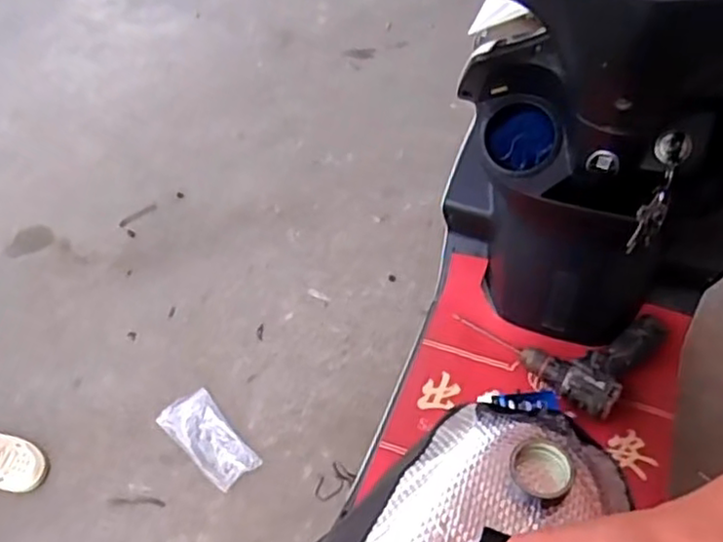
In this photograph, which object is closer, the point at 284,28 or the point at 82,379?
the point at 82,379

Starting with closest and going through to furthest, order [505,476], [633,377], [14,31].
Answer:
[505,476]
[633,377]
[14,31]

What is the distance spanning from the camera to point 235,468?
129.8 centimetres

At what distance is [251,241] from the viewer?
1637 mm

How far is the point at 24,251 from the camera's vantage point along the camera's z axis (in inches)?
62.36

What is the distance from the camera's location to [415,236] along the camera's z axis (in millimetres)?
1669

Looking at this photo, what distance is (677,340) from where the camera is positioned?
1016 mm

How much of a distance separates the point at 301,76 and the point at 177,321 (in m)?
0.83

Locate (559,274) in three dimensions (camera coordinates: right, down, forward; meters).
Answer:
(0.300, 0.005, 1.020)

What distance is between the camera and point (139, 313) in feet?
4.99

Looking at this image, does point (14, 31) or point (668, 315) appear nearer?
point (668, 315)

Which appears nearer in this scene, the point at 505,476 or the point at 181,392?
the point at 505,476

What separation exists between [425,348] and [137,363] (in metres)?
0.70

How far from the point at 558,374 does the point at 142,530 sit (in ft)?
2.65

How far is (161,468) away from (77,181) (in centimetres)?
78.9

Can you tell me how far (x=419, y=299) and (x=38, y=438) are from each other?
33.05 inches

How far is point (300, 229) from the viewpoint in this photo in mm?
1679

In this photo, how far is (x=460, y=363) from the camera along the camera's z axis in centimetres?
107.3

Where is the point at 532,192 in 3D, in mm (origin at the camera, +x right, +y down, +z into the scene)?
(216, -99, 851)

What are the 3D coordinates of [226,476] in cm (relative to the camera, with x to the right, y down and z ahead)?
(-25.8, 39.2, 129.0)

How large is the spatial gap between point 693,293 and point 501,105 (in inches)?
17.95

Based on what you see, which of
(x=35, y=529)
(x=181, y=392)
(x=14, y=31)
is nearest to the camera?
(x=35, y=529)

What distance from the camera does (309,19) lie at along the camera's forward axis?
2.15m
